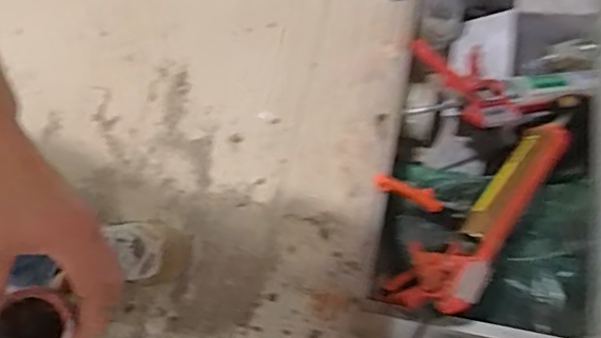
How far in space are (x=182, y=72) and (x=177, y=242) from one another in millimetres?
346

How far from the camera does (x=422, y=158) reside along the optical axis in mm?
1003

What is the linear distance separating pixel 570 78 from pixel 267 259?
53.7 centimetres

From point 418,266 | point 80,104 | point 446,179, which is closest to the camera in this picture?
point 418,266

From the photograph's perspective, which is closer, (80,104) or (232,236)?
(232,236)

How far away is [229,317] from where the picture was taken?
2.997 feet

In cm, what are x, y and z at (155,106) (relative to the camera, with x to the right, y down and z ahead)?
(-26.8, -11.5, 110.0)

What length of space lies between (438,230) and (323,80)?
0.372 m

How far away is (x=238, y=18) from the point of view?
3.910 feet

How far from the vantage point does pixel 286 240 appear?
3.172 feet

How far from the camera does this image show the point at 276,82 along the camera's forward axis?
1.108 metres

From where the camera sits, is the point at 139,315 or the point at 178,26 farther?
the point at 178,26

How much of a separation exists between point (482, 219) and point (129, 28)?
2.595 feet

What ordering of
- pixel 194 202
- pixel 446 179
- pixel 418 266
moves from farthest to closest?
pixel 194 202 > pixel 446 179 > pixel 418 266

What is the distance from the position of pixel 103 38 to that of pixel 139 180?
333 millimetres

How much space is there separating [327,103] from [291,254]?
0.287m

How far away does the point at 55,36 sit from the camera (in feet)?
3.860

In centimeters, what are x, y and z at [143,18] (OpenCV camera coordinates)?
(-31.5, -30.4, 119.9)

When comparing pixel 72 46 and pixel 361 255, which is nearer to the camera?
pixel 361 255

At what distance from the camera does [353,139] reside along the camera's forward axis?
1031 millimetres

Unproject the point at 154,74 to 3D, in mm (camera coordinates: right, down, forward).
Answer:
(-277, -180, 1129)

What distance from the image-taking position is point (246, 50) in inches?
45.48

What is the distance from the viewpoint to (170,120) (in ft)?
3.550
